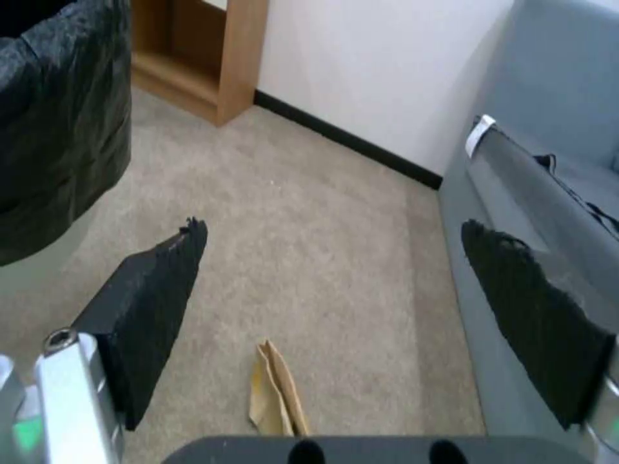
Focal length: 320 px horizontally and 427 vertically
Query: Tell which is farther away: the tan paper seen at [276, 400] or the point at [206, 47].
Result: the point at [206, 47]
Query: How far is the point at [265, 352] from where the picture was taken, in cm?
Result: 46.6 centimeters
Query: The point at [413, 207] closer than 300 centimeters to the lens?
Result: yes
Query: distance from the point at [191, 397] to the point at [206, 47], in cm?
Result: 117.1 centimeters
